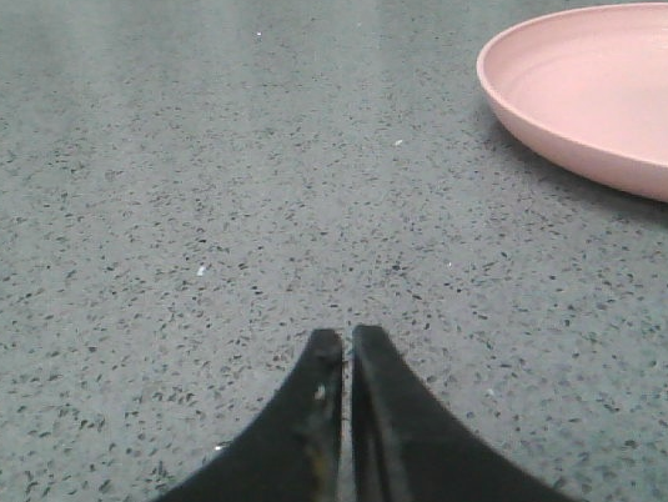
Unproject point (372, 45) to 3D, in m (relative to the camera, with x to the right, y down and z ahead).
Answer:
(0.027, -0.143, 0.423)

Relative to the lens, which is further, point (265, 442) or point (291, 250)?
point (291, 250)

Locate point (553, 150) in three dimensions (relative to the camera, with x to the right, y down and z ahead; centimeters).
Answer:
(8.9, -4.1, 24.7)

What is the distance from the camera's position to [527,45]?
0.34m

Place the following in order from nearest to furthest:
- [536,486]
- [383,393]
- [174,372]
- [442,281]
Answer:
[536,486] → [383,393] → [174,372] → [442,281]

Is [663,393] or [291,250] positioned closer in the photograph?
[663,393]

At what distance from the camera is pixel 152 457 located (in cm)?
16.2

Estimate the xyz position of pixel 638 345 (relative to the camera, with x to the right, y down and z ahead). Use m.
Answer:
(0.091, 0.028, 0.185)

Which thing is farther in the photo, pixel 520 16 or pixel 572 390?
pixel 520 16

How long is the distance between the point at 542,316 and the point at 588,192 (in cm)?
8.2

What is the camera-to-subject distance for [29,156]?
304mm

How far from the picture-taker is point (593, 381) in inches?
6.87

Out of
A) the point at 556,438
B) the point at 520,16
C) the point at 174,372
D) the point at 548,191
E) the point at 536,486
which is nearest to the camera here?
the point at 536,486

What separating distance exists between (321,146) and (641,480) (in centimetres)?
20.0

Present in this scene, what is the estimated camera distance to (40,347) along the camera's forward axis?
196mm

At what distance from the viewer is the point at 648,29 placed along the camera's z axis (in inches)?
13.71

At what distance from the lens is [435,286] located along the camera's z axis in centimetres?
21.1

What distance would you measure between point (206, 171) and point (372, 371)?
208mm

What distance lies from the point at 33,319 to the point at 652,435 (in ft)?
0.62

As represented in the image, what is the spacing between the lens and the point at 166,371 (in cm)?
18.5

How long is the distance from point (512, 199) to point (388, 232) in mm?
56

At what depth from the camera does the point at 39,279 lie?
22.4 cm

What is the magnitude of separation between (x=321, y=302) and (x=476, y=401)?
6.1 cm
